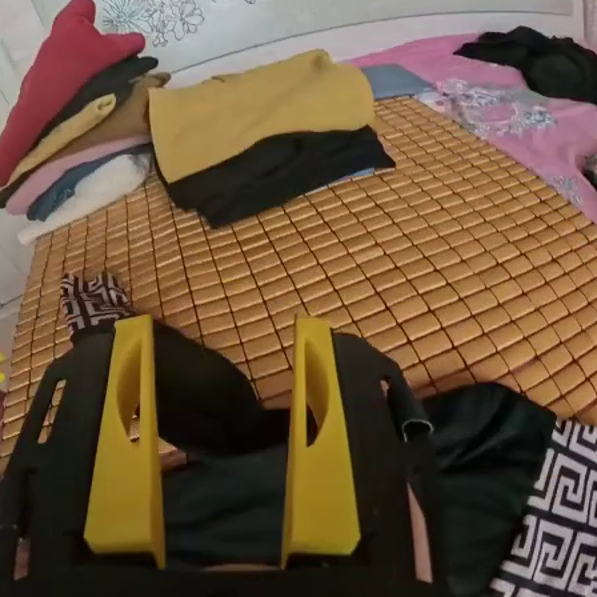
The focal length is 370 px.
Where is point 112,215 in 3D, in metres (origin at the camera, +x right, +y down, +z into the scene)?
(-0.325, -0.152, 0.596)

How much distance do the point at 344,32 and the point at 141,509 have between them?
104.9 cm

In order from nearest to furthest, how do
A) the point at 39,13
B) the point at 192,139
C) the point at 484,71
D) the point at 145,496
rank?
1. the point at 145,496
2. the point at 192,139
3. the point at 39,13
4. the point at 484,71

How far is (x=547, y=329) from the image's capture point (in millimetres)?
351

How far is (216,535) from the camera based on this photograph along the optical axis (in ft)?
0.85

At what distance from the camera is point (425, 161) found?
559 mm

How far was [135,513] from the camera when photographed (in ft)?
0.18

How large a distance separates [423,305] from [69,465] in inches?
14.80

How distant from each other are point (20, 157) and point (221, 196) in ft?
1.33

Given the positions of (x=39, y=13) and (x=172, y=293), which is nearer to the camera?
(x=172, y=293)

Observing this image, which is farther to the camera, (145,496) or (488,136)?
(488,136)

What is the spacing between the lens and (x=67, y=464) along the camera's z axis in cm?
6.1

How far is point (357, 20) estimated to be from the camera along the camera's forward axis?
0.81 m

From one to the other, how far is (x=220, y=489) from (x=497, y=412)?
0.24 m

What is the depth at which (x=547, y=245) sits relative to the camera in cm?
42.3

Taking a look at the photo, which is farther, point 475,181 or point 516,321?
point 475,181

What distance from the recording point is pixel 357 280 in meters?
0.43

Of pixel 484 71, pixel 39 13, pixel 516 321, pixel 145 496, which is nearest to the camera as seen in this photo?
pixel 145 496

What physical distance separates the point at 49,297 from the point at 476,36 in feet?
4.09

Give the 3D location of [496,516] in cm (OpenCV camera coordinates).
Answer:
(16.3, 16.4, 24.5)

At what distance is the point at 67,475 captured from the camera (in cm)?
5.9

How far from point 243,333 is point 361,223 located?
21.5 centimetres

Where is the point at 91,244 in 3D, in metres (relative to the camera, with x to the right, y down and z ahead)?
(-0.342, -0.094, 0.553)
